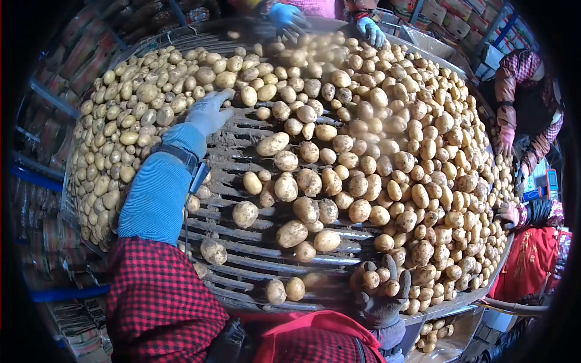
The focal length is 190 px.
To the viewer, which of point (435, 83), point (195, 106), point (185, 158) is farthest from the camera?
point (435, 83)

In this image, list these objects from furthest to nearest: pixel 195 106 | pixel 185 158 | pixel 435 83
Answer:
pixel 435 83 > pixel 195 106 > pixel 185 158

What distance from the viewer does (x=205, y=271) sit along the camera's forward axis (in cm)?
35.5

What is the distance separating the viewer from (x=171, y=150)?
0.27m

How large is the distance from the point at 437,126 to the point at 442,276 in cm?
43.5

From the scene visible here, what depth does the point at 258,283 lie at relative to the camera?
14.52 inches

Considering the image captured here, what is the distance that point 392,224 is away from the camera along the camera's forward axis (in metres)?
0.38

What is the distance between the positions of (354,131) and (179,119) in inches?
17.21

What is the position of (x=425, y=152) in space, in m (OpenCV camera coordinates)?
(0.310, -0.076, 0.353)

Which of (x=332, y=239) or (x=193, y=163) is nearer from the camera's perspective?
(x=193, y=163)

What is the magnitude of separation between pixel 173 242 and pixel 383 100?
21.28 inches

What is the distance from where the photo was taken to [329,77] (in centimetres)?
43.3

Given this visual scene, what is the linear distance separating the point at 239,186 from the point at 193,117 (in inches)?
7.46

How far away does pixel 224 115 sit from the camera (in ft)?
1.29

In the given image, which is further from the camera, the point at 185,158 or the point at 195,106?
the point at 195,106

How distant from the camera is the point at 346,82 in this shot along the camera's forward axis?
41.9 cm

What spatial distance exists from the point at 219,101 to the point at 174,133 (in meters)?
0.14

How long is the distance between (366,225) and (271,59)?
1.849ft

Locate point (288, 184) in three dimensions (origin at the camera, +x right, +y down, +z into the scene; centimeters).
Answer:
(-1.1, -0.2, 36.1)

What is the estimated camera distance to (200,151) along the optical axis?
32.4 cm

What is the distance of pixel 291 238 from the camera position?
0.35 metres

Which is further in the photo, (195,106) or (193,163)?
(195,106)

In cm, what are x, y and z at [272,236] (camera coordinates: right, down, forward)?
(-4.6, 11.3, 39.8)
